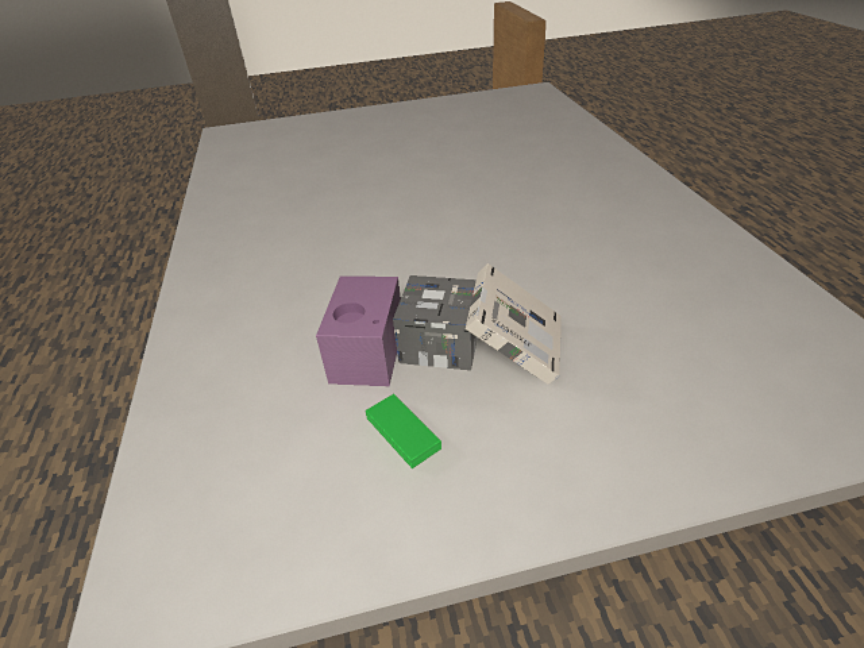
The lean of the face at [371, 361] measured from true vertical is 0 deg.
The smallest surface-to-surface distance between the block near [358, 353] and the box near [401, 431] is 0.9 in.
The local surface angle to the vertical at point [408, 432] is 90 deg.
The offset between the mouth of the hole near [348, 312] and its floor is 0.5 in.
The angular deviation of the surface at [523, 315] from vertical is 52 deg.
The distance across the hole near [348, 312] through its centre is 1.3 in.
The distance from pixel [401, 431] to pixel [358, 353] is 3.6 in.
